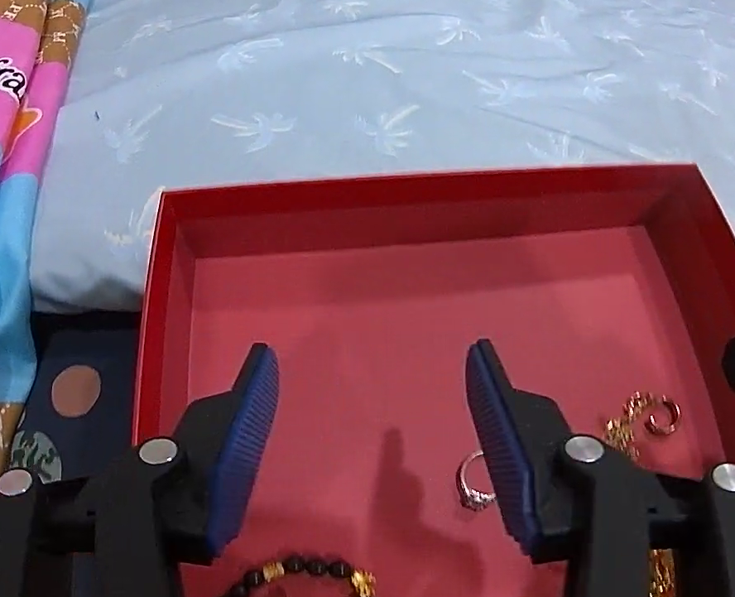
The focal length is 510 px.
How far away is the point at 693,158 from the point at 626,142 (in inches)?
2.09

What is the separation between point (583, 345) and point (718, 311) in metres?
0.07

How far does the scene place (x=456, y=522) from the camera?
0.18 m

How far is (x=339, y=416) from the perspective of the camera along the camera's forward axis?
0.20 meters

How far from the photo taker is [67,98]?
0.979 ft

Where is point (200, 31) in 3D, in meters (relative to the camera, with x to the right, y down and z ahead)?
(-0.138, -0.214, 0.358)

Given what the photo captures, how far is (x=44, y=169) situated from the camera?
0.834ft

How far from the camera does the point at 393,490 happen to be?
183 millimetres

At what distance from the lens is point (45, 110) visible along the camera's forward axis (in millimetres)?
267

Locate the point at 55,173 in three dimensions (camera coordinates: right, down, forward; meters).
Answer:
(-0.184, -0.067, 0.253)

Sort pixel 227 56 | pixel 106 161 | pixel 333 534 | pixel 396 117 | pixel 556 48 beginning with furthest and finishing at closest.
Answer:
1. pixel 556 48
2. pixel 227 56
3. pixel 396 117
4. pixel 106 161
5. pixel 333 534

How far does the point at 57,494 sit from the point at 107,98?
0.30 meters

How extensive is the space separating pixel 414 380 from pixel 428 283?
1.76 inches

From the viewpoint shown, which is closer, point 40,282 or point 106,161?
point 40,282

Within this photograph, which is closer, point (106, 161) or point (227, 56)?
point (106, 161)

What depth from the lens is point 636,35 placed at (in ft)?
1.33

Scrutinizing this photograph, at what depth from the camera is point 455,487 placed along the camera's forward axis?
0.18 m

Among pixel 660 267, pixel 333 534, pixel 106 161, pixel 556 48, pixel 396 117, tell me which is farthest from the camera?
pixel 556 48

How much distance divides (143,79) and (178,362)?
226 mm

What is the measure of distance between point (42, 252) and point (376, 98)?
220 millimetres

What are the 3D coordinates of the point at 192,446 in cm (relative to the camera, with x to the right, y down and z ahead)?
(-3.1, 2.7, 8.5)

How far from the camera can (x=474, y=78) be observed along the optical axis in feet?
1.08

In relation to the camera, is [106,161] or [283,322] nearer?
[283,322]
